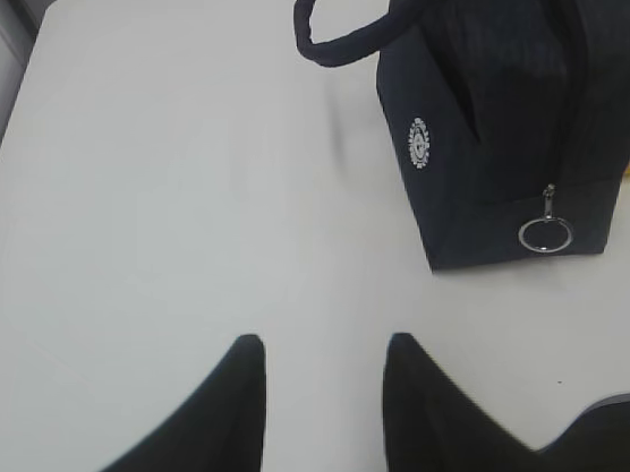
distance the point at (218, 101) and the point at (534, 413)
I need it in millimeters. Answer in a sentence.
The Euclidean distance from the point at (218, 101) to the point at (534, 413) measures 396 mm.
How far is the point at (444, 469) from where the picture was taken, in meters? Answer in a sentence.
The point at (444, 469) has a depth from the camera of 0.071 m.
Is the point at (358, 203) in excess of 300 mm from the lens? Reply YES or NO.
YES
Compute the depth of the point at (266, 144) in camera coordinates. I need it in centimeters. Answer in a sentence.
The distance from the camera to the point at (266, 144) is 50.9 cm.
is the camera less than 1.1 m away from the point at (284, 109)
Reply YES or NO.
YES
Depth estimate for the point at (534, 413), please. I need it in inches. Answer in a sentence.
The distance from the camera to the point at (534, 413) is 13.4 in.
